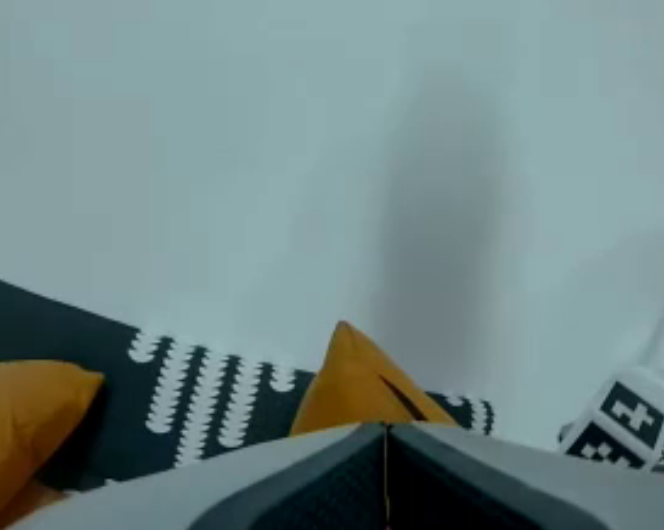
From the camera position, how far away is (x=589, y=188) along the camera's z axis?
702 millimetres

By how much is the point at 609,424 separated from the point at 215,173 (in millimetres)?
636

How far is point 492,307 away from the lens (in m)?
0.756

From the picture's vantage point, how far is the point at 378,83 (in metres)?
0.603

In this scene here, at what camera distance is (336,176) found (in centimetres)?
64.2

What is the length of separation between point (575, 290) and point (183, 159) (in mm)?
896

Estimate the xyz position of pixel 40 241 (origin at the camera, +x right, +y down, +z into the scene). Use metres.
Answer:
(-0.554, -0.038, 0.616)

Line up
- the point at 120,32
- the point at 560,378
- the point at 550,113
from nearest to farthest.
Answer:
the point at 120,32
the point at 550,113
the point at 560,378

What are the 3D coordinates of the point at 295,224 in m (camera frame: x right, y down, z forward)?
(-0.066, -0.072, 0.659)

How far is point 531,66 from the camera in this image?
614 millimetres

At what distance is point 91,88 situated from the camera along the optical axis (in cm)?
55.5

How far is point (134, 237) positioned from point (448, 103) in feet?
2.046

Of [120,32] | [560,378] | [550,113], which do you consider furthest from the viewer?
[560,378]

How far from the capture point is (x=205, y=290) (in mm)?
676

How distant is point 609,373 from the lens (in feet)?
2.869

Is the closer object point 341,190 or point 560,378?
point 341,190

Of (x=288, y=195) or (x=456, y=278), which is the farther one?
(x=456, y=278)

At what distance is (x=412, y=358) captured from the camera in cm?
76.7

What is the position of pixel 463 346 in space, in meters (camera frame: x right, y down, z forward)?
(0.289, 0.185, 0.774)

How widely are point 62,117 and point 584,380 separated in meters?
1.358

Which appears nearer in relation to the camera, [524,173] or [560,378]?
[524,173]

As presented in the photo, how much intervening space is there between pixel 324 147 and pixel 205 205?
9.13 inches

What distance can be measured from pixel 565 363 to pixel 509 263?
36.7 cm
